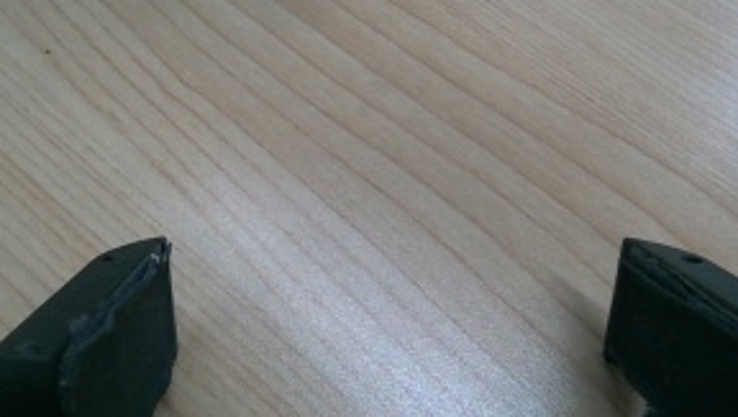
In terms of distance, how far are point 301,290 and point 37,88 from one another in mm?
85

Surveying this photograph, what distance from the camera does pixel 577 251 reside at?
0.374ft

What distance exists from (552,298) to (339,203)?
1.83 inches

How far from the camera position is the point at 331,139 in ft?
0.416

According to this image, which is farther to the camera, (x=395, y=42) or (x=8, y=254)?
(x=395, y=42)

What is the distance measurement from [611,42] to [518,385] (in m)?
0.094

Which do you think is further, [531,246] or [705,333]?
[531,246]

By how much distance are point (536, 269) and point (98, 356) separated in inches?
3.23

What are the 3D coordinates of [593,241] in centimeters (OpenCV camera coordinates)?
(4.6, 0.7, 11.5)

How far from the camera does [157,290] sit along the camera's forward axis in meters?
0.078

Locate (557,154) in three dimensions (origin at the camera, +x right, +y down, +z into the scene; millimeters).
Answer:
(42, -12, 127)

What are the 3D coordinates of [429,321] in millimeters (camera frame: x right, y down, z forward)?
(11, 21, 105)

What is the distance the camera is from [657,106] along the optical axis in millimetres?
135

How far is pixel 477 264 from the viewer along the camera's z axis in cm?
11.2

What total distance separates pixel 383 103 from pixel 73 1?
0.090 metres

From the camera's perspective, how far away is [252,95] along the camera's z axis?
0.436 feet

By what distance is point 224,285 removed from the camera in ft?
0.352

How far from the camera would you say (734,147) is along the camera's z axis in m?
0.130

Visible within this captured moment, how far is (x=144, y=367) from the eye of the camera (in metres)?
0.073

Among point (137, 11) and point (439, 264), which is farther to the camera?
point (137, 11)

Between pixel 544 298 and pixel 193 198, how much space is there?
74 millimetres

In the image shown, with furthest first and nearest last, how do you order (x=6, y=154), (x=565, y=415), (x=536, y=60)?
1. (x=536, y=60)
2. (x=6, y=154)
3. (x=565, y=415)

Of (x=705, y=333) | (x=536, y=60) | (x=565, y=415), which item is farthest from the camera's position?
(x=536, y=60)
